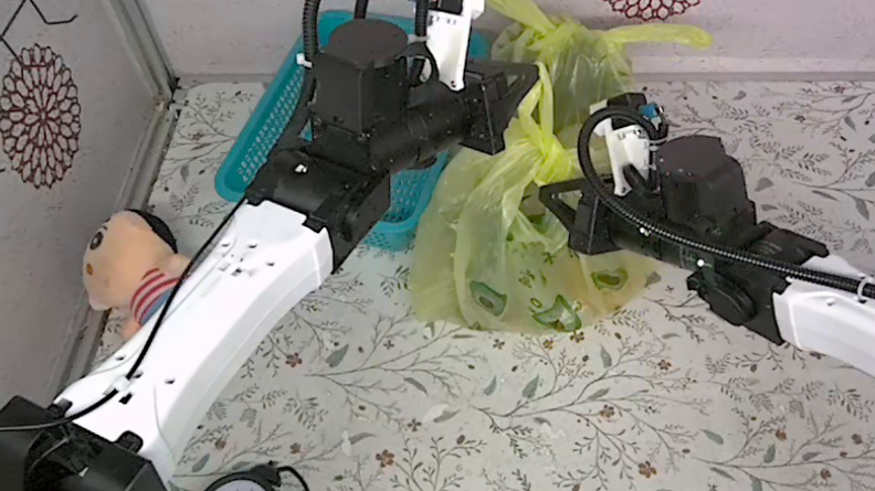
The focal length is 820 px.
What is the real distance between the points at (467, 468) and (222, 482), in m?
0.248
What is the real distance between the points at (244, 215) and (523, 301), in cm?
41.9
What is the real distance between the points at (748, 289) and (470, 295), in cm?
34.3
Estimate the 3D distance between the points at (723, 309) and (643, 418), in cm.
31.4
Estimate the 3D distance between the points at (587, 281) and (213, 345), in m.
0.491
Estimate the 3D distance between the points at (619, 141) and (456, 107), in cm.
17.2
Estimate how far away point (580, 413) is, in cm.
91.0
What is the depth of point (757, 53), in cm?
125.8
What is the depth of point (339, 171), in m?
0.585
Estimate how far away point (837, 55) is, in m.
1.271
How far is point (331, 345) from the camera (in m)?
0.966
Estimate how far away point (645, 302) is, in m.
0.996
